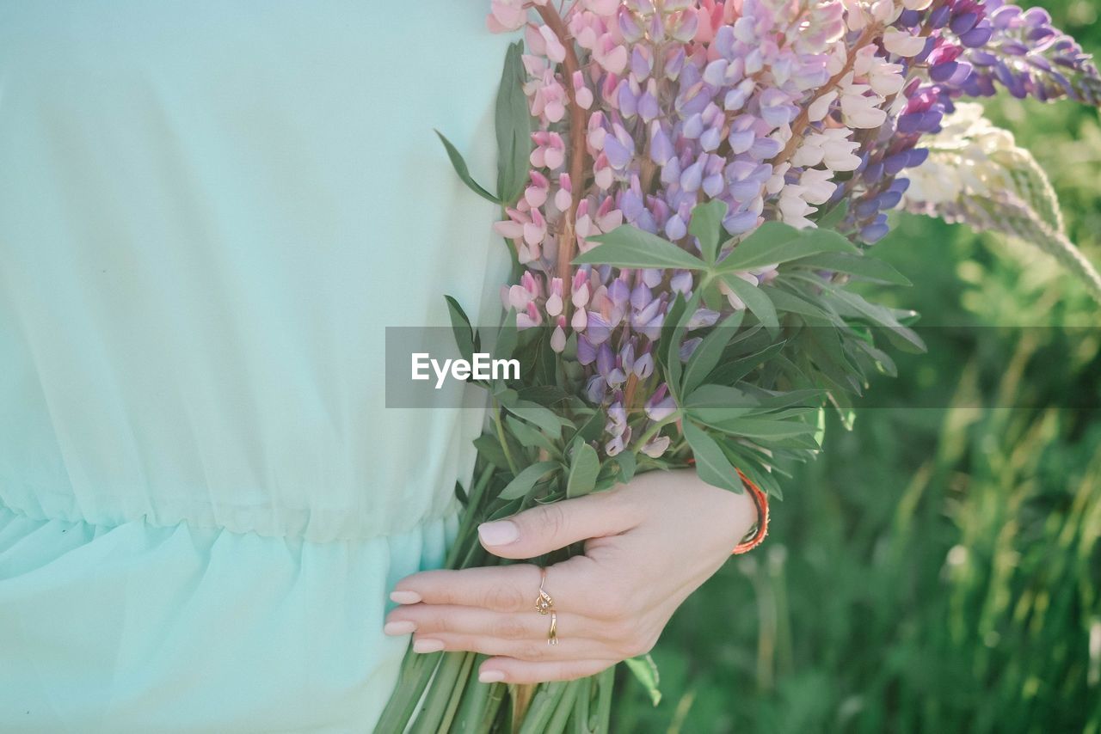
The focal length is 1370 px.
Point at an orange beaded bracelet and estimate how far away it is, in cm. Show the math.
Position in the image: (761, 515)
Endpoints: (740, 469), (757, 546)
Size in the image = sqrt((757 - 740)^2 + (546 - 469)^2) = 79 px
True size: about 3.8 cm
Distance = focal length * true size / size in the image = 1370 * 3.8 / 79 = 65.9 cm
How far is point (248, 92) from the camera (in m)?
0.527
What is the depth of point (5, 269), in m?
0.537
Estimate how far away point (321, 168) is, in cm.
53.6
